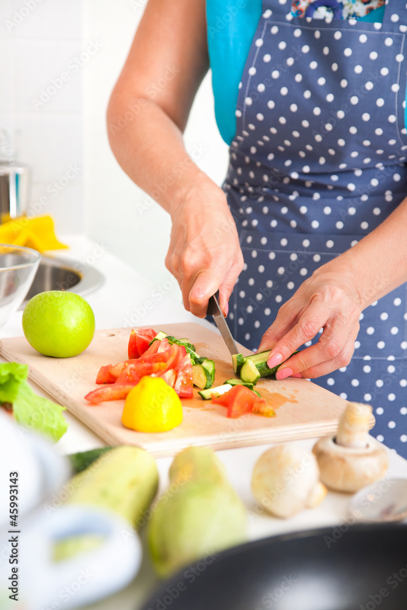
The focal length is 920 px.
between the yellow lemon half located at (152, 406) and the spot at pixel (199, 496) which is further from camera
the yellow lemon half located at (152, 406)
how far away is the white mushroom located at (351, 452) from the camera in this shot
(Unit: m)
0.799 metres
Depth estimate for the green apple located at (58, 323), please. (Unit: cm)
105.4 centimetres
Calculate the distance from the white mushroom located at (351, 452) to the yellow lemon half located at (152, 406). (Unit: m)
0.203 metres
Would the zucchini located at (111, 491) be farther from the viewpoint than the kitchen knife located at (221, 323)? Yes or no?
no
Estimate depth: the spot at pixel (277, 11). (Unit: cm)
121.9 centimetres
